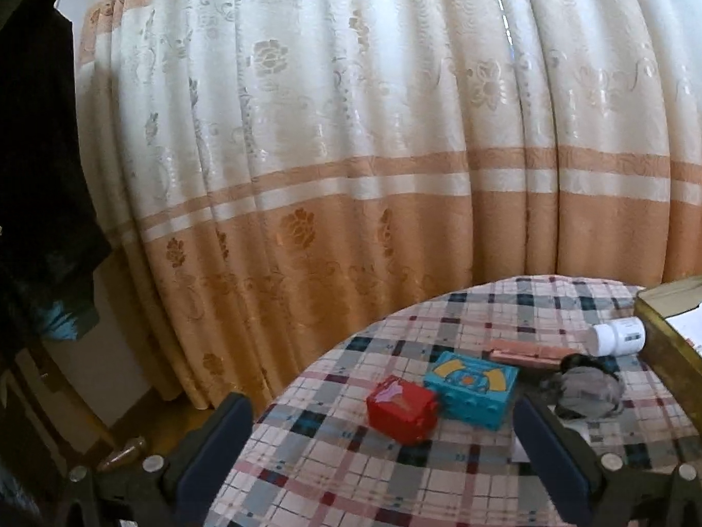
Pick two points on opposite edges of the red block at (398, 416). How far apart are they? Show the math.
True size ≈ 4.3 cm
Opposite edges: (387, 437), (416, 384)
Size in pixels = √((416 − 387)² + (437 − 384)²) = 60 px
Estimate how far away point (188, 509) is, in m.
0.06
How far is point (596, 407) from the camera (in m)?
0.16
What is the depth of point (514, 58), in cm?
30.5
